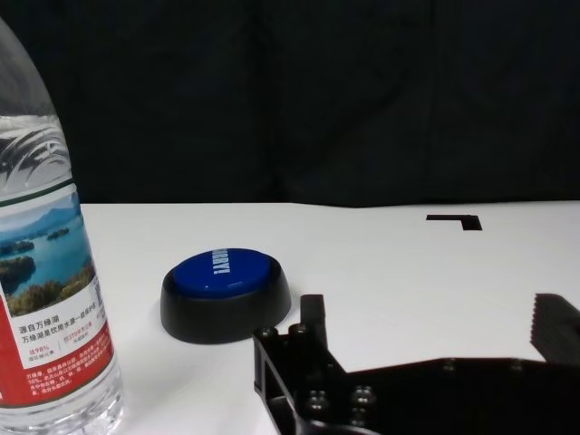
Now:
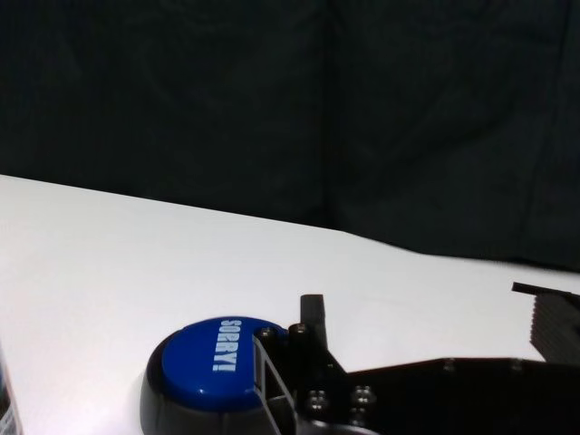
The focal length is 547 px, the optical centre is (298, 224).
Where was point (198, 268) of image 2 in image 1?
[178, 241]
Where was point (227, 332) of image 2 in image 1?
[219, 253]
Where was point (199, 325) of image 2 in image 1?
[196, 256]
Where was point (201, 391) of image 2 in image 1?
[207, 286]
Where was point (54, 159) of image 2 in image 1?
hidden
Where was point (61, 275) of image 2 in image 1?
hidden
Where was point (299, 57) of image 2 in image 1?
[236, 64]
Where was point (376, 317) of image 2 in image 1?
[326, 249]
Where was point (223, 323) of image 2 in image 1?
[214, 251]
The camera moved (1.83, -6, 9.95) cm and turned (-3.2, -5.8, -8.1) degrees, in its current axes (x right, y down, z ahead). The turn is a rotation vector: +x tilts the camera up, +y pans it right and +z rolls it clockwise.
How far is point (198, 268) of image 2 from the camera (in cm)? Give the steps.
In image 1: (178, 241)
Lens distortion: small
Corrected for the turn = (178, 241) rotated by (3.2, 5.8, 8.1) degrees = (236, 198)
Disparity in y = 198 − 268 = -70 px
Pixels from centre = 198 − 224 = -26 px
Depth = (focal length × move down − pixels from centre × move ahead) / disparity = (547 × (-6) − (-26) × 9.95) / (-70) = (-3282 − (-258.7)) / (-70) = -3023.3 / (-70) = 43.2 cm
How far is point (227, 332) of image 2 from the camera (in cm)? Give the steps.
In image 1: (219, 253)
Lens distortion: small
Corrected for the turn = (219, 253) rotated by (3.2, 5.8, 8.1) degrees = (274, 215)
Disparity in y = 215 − 332 = -117 px
Pixels from centre = 215 − 224 = -9 px
Depth = (focal length × move down − pixels from centre × move ahead) / disparity = (547 × (-6) − (-9) × 9.95) / (-117) = (-3282 − (-89.55)) / (-117) = -3192.45 / (-117) = 27.3 cm
